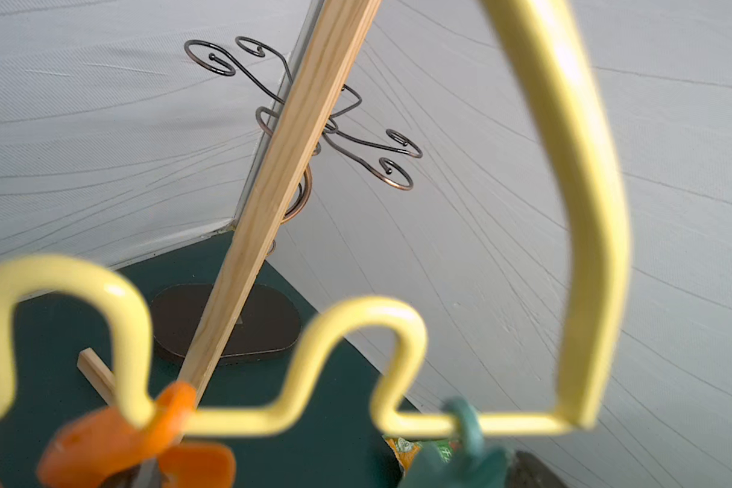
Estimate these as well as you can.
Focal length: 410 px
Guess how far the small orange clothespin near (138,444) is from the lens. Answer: About 84mm.
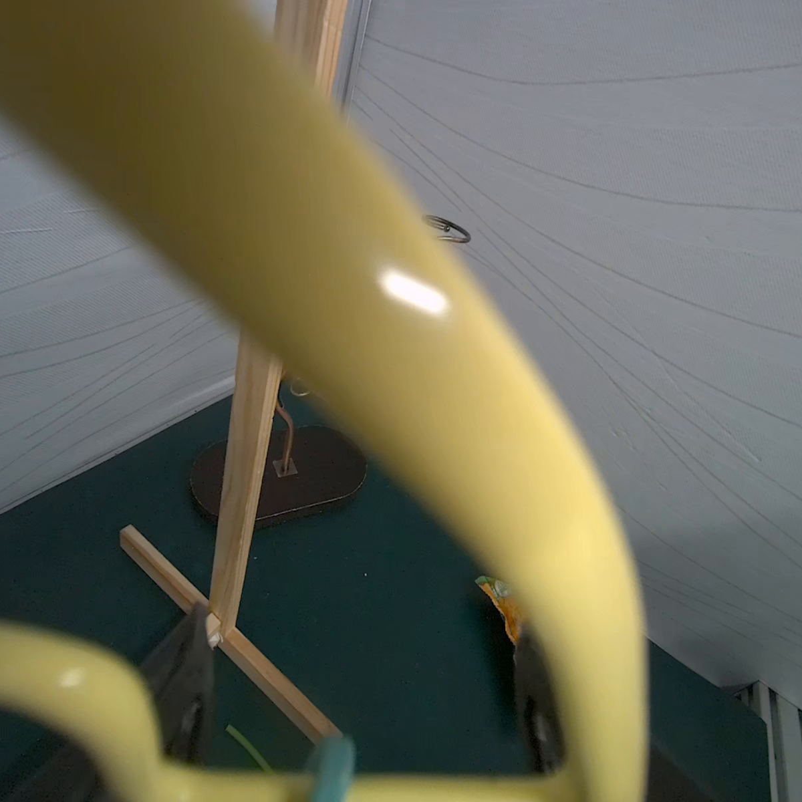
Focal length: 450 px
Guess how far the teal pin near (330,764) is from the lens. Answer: About 60mm.
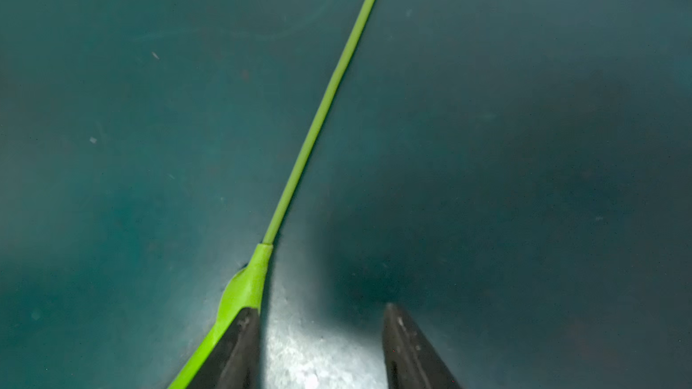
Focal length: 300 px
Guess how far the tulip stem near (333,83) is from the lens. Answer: About 144mm.
